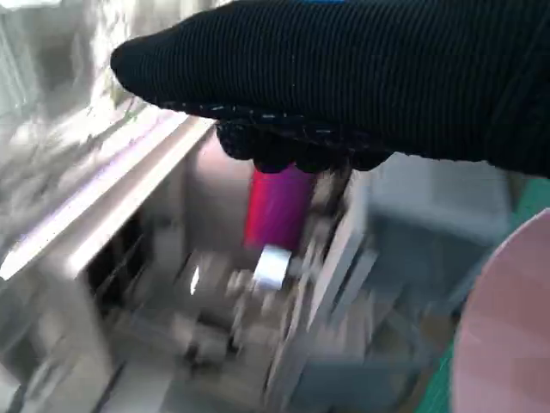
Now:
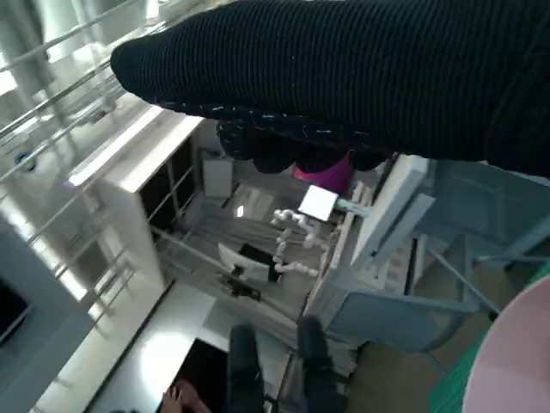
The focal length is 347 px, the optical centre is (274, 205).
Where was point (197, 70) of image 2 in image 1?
on the gripper
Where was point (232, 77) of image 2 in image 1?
on the gripper
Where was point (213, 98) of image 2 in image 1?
on the gripper
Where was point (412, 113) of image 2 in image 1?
on the gripper
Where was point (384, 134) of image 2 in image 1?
on the gripper
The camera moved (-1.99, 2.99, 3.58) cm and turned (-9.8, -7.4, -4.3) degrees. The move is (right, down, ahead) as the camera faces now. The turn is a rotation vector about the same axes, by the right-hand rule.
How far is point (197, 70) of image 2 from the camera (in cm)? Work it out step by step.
In image 1: it moves with the camera, so can't triangulate
Depth ≈ 8.1 cm
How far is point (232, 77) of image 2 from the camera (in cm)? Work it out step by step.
In image 1: it moves with the camera, so can't triangulate
Depth ≈ 7.9 cm
